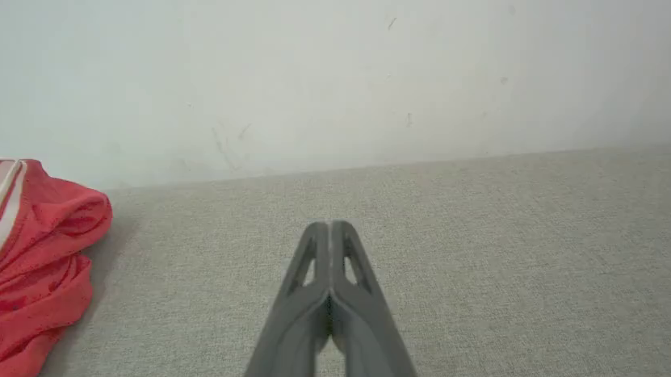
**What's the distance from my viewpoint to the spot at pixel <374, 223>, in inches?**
approx. 13.1in

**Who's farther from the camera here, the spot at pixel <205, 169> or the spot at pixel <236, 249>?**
the spot at pixel <205, 169>

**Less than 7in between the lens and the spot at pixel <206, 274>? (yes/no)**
no

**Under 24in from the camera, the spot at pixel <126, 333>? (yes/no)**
yes

